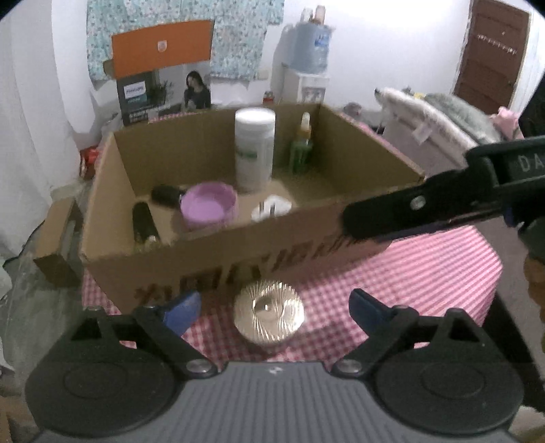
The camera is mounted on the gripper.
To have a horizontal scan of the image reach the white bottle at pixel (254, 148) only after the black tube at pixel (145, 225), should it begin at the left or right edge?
Left.
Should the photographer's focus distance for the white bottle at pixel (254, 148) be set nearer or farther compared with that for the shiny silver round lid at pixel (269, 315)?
Farther.
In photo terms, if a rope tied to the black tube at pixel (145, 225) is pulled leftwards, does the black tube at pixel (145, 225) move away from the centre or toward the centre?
Away from the centre.
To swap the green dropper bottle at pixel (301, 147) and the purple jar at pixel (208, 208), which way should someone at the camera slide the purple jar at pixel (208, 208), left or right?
Right.
